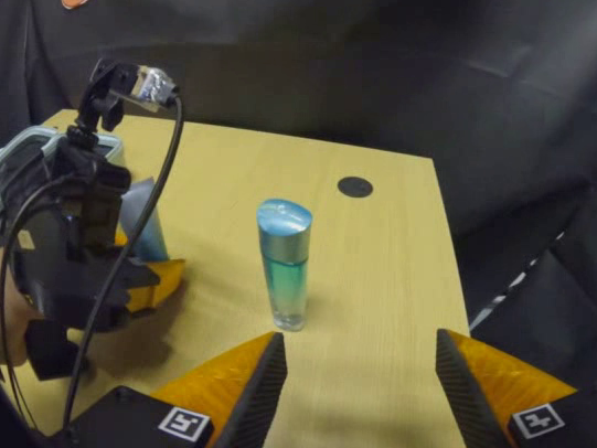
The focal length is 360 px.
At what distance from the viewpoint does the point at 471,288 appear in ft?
3.132

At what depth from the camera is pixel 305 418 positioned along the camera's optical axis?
0.926ft

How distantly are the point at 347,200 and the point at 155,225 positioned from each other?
0.983 ft

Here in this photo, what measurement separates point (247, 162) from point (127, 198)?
1.106 feet

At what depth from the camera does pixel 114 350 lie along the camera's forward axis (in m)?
0.323

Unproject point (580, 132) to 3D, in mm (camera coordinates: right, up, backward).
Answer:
(594, 219, -576)

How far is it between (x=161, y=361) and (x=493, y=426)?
326 mm

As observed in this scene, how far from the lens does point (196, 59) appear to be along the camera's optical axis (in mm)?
652

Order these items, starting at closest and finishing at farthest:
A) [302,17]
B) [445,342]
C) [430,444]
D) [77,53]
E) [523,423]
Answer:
[523,423]
[445,342]
[430,444]
[302,17]
[77,53]

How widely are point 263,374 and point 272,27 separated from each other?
0.651m

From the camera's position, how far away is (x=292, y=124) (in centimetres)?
70.8

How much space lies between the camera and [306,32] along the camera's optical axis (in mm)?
567

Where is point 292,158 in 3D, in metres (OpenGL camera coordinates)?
(-0.011, 0.132, -0.631)

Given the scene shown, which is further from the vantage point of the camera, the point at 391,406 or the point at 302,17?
the point at 302,17

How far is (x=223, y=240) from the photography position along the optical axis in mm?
463

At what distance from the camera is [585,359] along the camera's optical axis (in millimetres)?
638

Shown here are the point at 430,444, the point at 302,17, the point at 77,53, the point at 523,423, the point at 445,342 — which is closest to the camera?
the point at 523,423

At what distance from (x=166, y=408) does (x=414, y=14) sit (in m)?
0.667

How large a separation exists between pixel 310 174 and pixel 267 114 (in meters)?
0.212

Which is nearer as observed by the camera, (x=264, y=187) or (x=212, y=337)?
(x=212, y=337)

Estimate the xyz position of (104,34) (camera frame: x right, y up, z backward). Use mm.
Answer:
(-472, 475, -638)

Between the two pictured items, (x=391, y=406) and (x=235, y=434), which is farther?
(x=391, y=406)

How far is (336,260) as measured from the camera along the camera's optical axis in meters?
0.441
